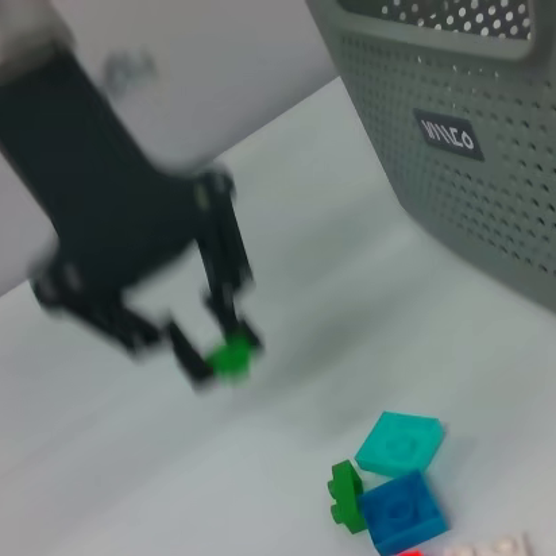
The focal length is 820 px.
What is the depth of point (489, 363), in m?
0.419
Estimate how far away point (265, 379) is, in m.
0.500
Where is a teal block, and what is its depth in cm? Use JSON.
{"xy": [401, 444], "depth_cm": 39.3}
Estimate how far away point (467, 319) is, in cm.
45.3
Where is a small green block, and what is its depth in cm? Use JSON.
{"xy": [344, 486], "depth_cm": 38.1}
